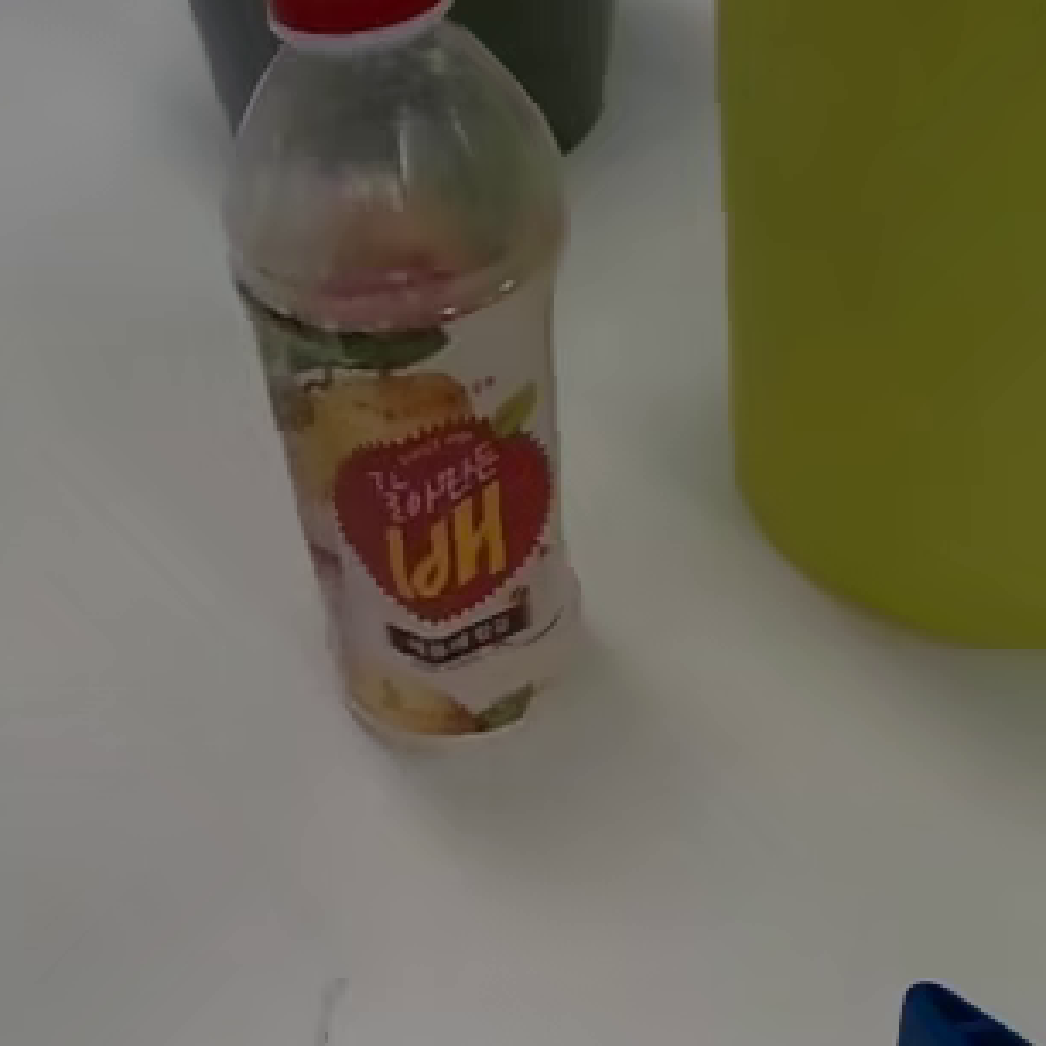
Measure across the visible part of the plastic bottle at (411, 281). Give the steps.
Actual size ~ 6.2 cm
Opposite edges: (235, 288), (557, 277)
Size in pixels = sqrt((557 - 235)**2 + (288 - 277)**2) = 322 px
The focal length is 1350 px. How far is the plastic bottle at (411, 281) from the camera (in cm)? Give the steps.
Depth = focal length * actual size / size in pixels = 1350 * 6.2 / 322 = 26.0 cm
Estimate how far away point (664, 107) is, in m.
0.57
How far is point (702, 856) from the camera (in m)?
0.34
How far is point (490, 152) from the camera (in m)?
0.24
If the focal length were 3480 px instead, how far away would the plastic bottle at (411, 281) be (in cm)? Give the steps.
Depth = focal length * actual size / size in pixels = 3480 * 6.2 / 322 = 67.0 cm
